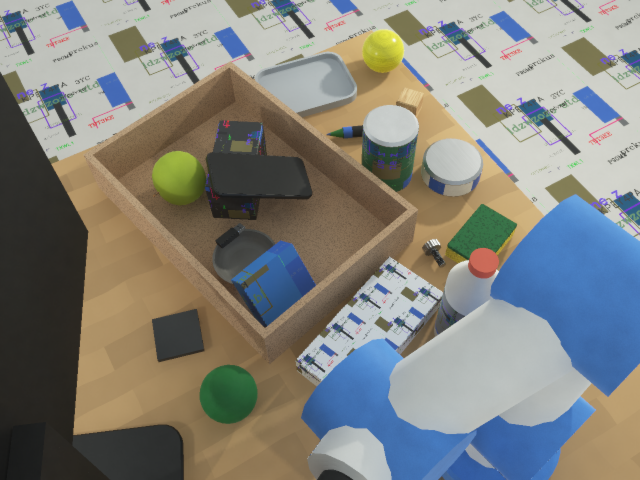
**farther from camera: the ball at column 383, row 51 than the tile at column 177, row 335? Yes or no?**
Yes

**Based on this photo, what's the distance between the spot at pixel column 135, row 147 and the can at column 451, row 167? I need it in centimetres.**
45.2 cm

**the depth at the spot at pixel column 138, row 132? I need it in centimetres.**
98.0 cm

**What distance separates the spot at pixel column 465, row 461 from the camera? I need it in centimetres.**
75.0 cm

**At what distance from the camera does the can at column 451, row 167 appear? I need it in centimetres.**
96.9 cm

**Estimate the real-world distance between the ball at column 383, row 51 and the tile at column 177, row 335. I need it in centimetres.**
53.6 cm

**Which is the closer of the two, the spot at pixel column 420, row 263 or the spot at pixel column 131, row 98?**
The spot at pixel column 420, row 263

